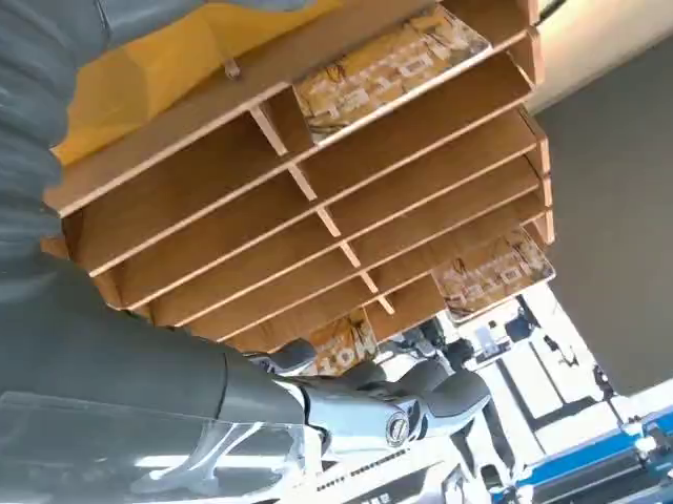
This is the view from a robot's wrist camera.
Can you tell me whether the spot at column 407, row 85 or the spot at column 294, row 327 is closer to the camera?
The spot at column 407, row 85.

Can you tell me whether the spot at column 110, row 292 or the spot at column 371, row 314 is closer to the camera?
The spot at column 110, row 292.

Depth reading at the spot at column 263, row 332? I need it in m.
About 0.259 m.

